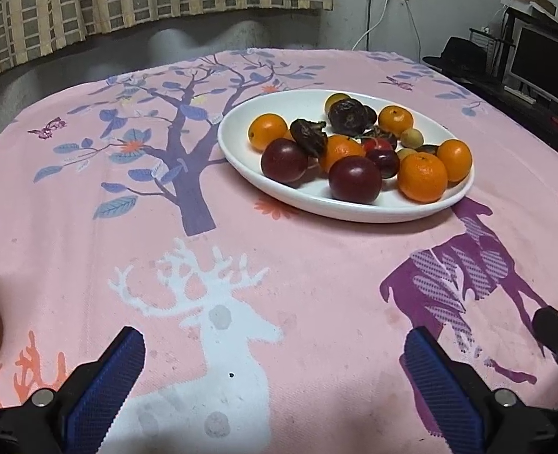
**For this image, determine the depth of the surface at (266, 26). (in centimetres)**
98.3 cm

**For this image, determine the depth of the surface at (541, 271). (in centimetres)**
21.5 cm

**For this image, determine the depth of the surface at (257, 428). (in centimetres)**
13.9 cm

